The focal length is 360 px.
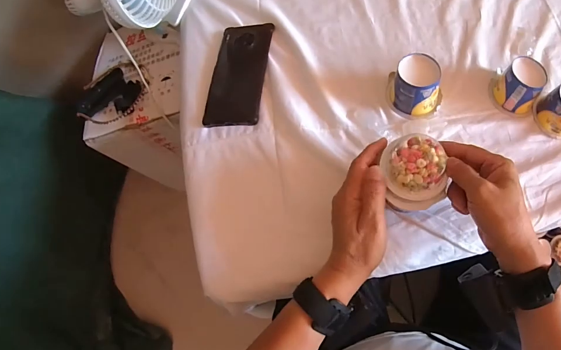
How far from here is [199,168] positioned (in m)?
0.449

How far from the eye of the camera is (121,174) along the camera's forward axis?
1103 mm

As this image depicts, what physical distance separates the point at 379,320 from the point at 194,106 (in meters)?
0.386

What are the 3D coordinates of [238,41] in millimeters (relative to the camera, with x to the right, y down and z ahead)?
(-69, -190, 490)

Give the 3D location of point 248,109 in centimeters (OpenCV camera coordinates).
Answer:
(-4.3, -8.3, 44.9)

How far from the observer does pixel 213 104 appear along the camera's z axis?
0.468m

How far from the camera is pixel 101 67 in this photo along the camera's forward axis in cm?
64.2

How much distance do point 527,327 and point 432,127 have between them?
0.820ft

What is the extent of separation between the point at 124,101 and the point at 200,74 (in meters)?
0.204

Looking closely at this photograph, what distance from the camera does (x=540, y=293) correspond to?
23.6cm

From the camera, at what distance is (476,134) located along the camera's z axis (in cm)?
38.7

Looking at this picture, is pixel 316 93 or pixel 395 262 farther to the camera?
pixel 316 93

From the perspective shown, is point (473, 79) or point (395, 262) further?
point (473, 79)

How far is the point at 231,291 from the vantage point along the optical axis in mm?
398

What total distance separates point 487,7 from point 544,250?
1.283 ft

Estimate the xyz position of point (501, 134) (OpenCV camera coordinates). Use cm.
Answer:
(26.5, -5.8, 37.9)

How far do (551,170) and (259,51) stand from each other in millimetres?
412

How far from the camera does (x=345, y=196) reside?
32.9 centimetres

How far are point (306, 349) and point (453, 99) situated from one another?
340 millimetres

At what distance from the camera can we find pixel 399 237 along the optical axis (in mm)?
367
